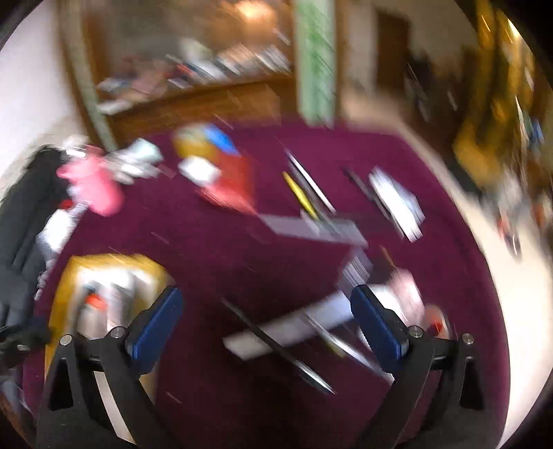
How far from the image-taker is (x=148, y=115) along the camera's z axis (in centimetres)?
97.4

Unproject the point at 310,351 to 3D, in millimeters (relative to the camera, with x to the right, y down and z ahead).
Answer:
(47, 132, 197)

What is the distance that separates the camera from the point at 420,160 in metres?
0.390

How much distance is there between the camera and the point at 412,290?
21.6 cm

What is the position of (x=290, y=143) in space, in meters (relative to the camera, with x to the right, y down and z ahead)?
(0.057, -0.193, 0.461)

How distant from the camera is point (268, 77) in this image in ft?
2.939

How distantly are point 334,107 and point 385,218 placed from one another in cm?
115.3

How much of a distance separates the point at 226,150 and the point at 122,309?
0.350 m

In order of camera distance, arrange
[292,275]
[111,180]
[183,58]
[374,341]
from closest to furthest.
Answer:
[374,341] → [292,275] → [111,180] → [183,58]

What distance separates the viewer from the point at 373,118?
7.040 feet

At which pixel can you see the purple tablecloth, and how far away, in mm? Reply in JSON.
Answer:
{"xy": [225, 249], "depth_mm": 292}

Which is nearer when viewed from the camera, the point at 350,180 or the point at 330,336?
the point at 330,336

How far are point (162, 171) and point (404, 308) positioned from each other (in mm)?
523

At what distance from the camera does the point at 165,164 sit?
0.460 meters

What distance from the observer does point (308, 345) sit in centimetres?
20.1

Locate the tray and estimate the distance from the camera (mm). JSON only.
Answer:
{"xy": [100, 261], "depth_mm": 252}

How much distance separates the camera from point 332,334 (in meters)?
0.205

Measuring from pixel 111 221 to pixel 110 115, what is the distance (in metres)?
1.116

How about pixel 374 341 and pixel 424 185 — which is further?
pixel 424 185
